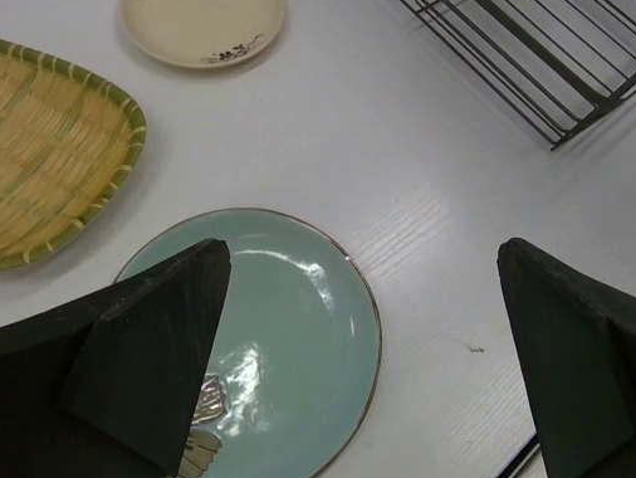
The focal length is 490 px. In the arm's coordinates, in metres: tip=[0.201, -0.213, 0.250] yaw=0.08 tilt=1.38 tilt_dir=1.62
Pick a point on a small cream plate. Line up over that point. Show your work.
Small cream plate: pixel (199, 6)
Where the gripper would land: (326, 364)
Gap right in the image ~ -0.143 m
Gap up in the image ~ 0.328 m
Image right, in the arm's axes = (cos(yaw), sin(yaw)) = (cos(0.08), sin(0.08)) = (0.997, 0.080)
Image up, in the arm's axes = (-sin(yaw), cos(yaw)) = (-0.080, 0.997)
Move = gap right * image right + gap up * image up = -0.143 * (0.997, 0.080) + 0.328 * (-0.080, 0.997) = (-0.169, 0.316) m
New position = tip + move = (0.201, -0.213) + (-0.169, 0.316) = (0.032, 0.103) m
Distance to move = sqrt((-0.169)**2 + 0.316**2) = 0.358 m
Lined up before the move (within 0.02 m)? 0.358 >= 0.02, so no
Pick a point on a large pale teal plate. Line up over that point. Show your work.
Large pale teal plate: pixel (297, 351)
Where the gripper would land: (326, 364)
Gap right in the image ~ -0.021 m
Gap up in the image ~ 0.009 m
Image right, in the arm's axes = (cos(yaw), sin(yaw)) = (cos(0.08), sin(0.08)) = (0.997, 0.080)
Image up, in the arm's axes = (-sin(yaw), cos(yaw)) = (-0.080, 0.997)
Move = gap right * image right + gap up * image up = -0.021 * (0.997, 0.080) + 0.009 * (-0.080, 0.997) = (-0.022, 0.007) m
New position = tip + move = (0.201, -0.213) + (-0.022, 0.007) = (0.179, -0.206) m
Distance to move = sqrt((-0.022)**2 + 0.007**2) = 0.023 m
Lined up before the move (within 0.02 m)? 0.023 >= 0.02, so no
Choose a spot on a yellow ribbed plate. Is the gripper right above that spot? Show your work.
Yellow ribbed plate: pixel (59, 131)
Where the gripper would land: (326, 364)
Gap right in the image ~ -0.224 m
Gap up in the image ~ 0.170 m
Image right, in the arm's axes = (cos(yaw), sin(yaw)) = (cos(0.08), sin(0.08)) = (0.997, 0.080)
Image up, in the arm's axes = (-sin(yaw), cos(yaw)) = (-0.080, 0.997)
Move = gap right * image right + gap up * image up = -0.224 * (0.997, 0.080) + 0.170 * (-0.080, 0.997) = (-0.237, 0.152) m
New position = tip + move = (0.201, -0.213) + (-0.237, 0.152) = (-0.036, -0.061) m
Distance to move = sqrt((-0.237)**2 + 0.152**2) = 0.282 m
Lined up (within 0.02 m)? 0.282 >= 0.02, so no
